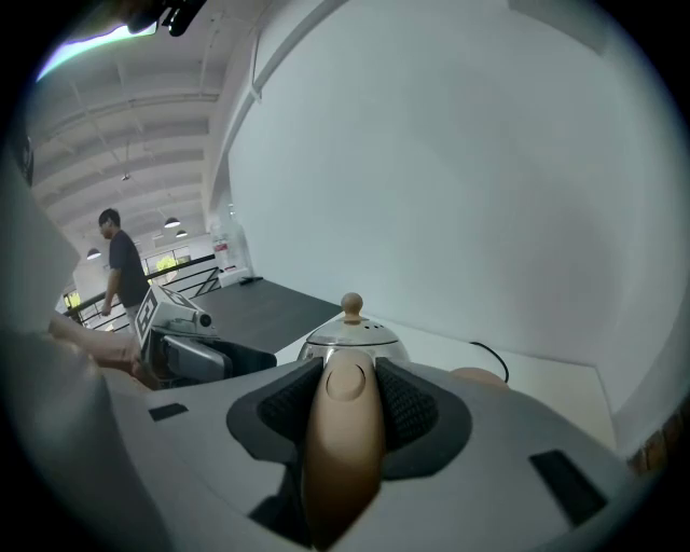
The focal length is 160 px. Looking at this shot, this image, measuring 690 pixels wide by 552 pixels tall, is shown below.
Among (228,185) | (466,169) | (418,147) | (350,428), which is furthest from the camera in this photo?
(228,185)

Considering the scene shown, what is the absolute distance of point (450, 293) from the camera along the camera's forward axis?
14.06 inches

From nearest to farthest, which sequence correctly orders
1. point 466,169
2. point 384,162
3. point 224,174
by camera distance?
point 466,169, point 384,162, point 224,174

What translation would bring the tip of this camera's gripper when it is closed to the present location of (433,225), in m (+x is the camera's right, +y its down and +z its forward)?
(0.213, -0.173, 0.235)

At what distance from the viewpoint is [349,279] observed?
0.586 m

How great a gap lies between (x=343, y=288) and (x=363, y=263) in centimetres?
15.0

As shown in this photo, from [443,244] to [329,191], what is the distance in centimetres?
40.6

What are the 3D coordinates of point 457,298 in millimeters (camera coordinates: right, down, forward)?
(271, 49, 347)

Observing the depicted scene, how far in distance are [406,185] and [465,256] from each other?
214 millimetres

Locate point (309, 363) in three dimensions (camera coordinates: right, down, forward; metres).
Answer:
(-0.022, 0.055, 0.095)

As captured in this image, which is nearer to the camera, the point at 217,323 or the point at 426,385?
the point at 426,385

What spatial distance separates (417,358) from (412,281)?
0.643 feet

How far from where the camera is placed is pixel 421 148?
297mm

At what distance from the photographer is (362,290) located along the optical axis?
21.89 inches

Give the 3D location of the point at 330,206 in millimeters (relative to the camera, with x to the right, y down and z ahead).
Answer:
(-52, -251, 545)

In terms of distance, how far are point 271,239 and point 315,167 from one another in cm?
57.6

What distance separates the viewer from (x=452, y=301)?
35.7 centimetres

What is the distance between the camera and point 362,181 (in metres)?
0.431

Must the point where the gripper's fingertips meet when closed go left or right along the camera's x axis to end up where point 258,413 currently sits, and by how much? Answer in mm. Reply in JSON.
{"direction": "left", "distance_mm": 27}

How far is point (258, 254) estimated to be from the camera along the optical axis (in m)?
1.210

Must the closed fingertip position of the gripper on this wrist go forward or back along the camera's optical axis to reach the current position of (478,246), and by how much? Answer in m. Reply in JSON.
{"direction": "forward", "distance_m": 0.180}

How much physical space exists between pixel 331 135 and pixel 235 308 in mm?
896

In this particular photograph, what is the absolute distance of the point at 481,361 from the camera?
28.2 cm

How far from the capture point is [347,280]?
1.949ft

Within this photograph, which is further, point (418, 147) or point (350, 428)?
point (418, 147)

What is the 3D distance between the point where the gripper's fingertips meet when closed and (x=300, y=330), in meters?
0.465

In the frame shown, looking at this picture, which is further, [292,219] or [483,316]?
[292,219]
